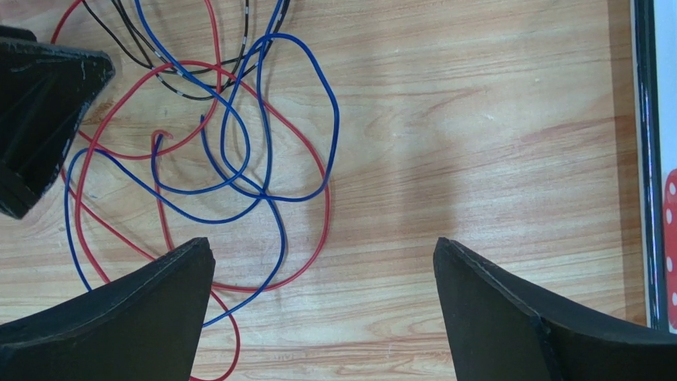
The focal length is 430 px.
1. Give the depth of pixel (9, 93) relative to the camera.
About 15.9 centimeters
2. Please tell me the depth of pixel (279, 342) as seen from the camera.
About 22.7 centimeters
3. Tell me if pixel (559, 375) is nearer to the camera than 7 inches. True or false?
True
